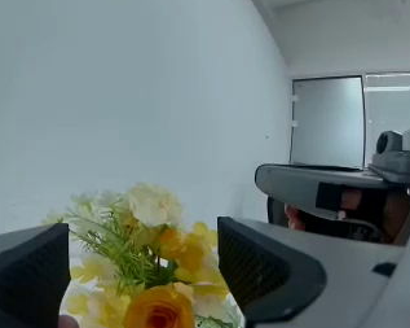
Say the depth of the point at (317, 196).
approx. 15.1 centimetres

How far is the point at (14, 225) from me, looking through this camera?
approx. 34.0 centimetres

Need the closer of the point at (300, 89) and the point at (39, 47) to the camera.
the point at (39, 47)

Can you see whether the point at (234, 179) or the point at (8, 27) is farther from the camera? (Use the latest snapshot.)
the point at (234, 179)

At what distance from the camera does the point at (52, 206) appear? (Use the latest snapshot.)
approx. 42.0 centimetres

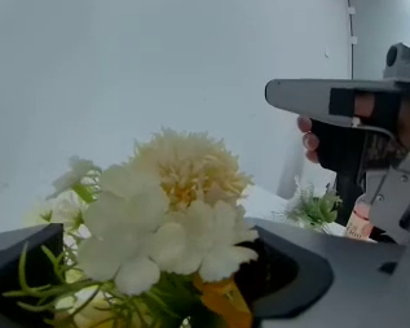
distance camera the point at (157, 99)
approx. 48.9 centimetres

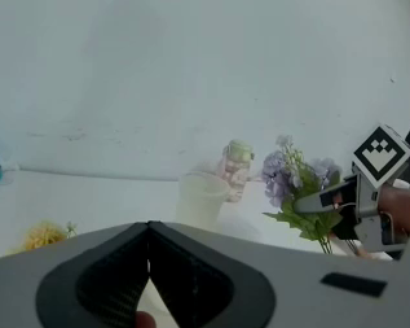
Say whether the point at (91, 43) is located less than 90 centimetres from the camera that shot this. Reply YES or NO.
YES

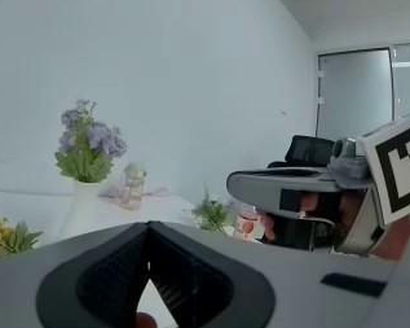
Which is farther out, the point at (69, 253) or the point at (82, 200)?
the point at (82, 200)

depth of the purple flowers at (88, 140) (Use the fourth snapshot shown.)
approx. 30.3 centimetres

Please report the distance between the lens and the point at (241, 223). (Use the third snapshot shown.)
approx. 53.4 centimetres

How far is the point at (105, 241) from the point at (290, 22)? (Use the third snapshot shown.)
approx. 89.6 centimetres

